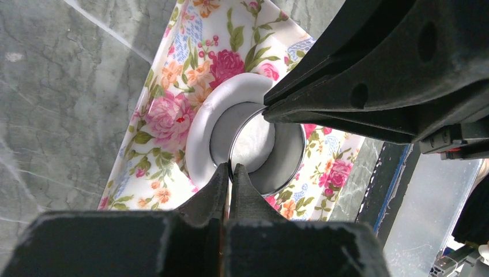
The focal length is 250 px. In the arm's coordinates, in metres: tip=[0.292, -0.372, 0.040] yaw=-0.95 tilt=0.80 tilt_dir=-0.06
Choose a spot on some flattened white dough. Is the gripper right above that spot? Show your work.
Flattened white dough: at (199, 133)
Going straight down, the gripper lands at: (210, 153)
Gap right in the image ≈ -0.016 m
Gap up in the image ≈ 0.021 m
Image right, in the arm's axes = (cos(yaw), sin(yaw)) = (cos(-0.95), sin(-0.95)) = (0.582, -0.813)
Image up, in the arm's axes = (-sin(yaw), cos(yaw)) = (0.813, 0.582)
Move = gap right * image right + gap up * image up = -0.016 * (0.582, -0.813) + 0.021 * (0.813, 0.582) = (0.008, 0.025) m
Goal = tip + move = (0.292, -0.372) + (0.008, 0.025) = (0.300, -0.347) m
Length of the move = sqrt(0.008^2 + 0.025^2) = 0.026 m
Lined up (within 0.02 m)? 0.026 >= 0.02, so no
